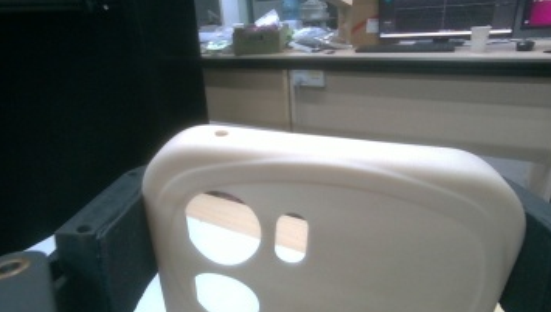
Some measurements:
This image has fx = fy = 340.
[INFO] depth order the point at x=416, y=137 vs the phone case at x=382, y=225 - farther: the point at x=416, y=137
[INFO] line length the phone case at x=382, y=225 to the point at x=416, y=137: 1629 mm
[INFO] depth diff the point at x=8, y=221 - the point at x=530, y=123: -290 mm
